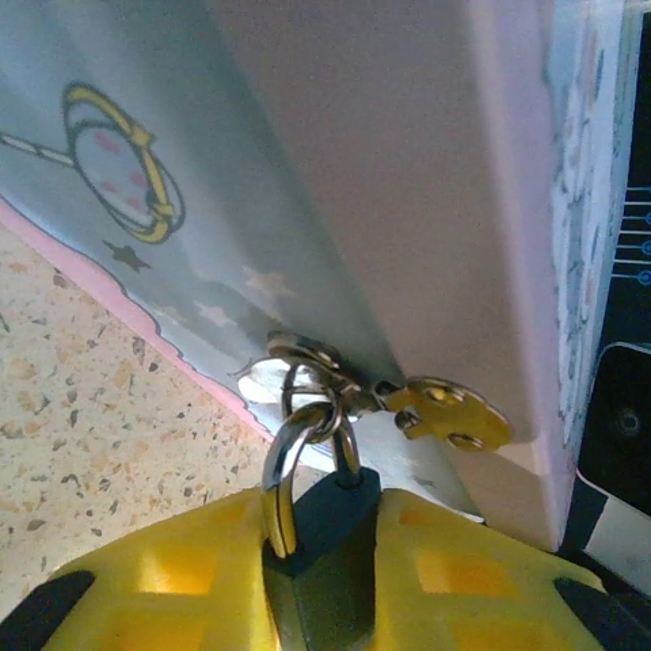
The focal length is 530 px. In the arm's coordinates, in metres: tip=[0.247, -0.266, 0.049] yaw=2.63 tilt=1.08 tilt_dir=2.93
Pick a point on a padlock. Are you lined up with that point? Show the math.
Padlock: at (339, 499)
Spot straight below the gripper: (160, 466)
Gap right in the image ≈ -0.009 m (measured parallel to the ground, though from here the point appears right of the landing spot)
Gap up in the image ≈ 0.011 m (measured parallel to the ground, though from here the point appears below the landing spot)
Image right, in the arm's axes = (cos(yaw), sin(yaw)) = (cos(2.63), sin(2.63)) = (-0.872, 0.490)
Image up, in the arm's axes = (-sin(yaw), cos(yaw)) = (-0.490, -0.872)
Move = gap right · image right + gap up · image up = -0.009 · (-0.872, 0.490) + 0.011 · (-0.490, -0.872) = (0.002, -0.014) m
New position = tip + move = (0.247, -0.266) + (0.002, -0.014) = (0.249, -0.280) m
Length of the move = √(0.002² + (-0.014)²) = 0.014 m
Lined up (within 0.02 m)? 0.014 < 0.02, so yes
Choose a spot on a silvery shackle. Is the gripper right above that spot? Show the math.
Silvery shackle: at (284, 475)
Spot straight below the gripper: (160, 466)
Gap right in the image ≈ -0.018 m (measured parallel to the ground, though from here the point appears right of the landing spot)
Gap up in the image ≈ 0.018 m
Image right, in the arm's axes = (cos(yaw), sin(yaw)) = (cos(2.63), sin(2.63)) = (-0.872, 0.490)
Image up, in the arm's axes = (-sin(yaw), cos(yaw)) = (-0.490, -0.872)
Move = gap right · image right + gap up · image up = -0.018 · (-0.872, 0.490) + 0.018 · (-0.490, -0.872) = (0.007, -0.025) m
New position = tip + move = (0.247, -0.266) + (0.007, -0.025) = (0.254, -0.291) m
Length of the move = √(0.007² + (-0.025)²) = 0.026 m
Lined up (within 0.02 m)? 0.026 ≥ 0.02, so no
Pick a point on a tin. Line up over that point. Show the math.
Tin: at (422, 162)
Spot straight below the gripper: (160, 466)
Gap right in the image ≈ -0.032 m (measured parallel to the ground, though from here the point appears right of the landing spot)
Gap up in the image ≈ 0.057 m
Image right, in the arm's axes = (cos(yaw), sin(yaw)) = (cos(2.63), sin(2.63)) = (-0.872, 0.490)
Image up, in the arm's axes = (-sin(yaw), cos(yaw)) = (-0.490, -0.872)
Move = gap right · image right + gap up · image up = -0.032 · (-0.872, 0.490) + 0.057 · (-0.490, -0.872) = (0.000, -0.065) m
New position = tip + move = (0.247, -0.266) + (0.000, -0.065) = (0.247, -0.331) m
Length of the move = √(0.000² + (-0.065)²) = 0.065 m
Lined up before the move (within 0.02 m)? 0.065 ≥ 0.02, so no
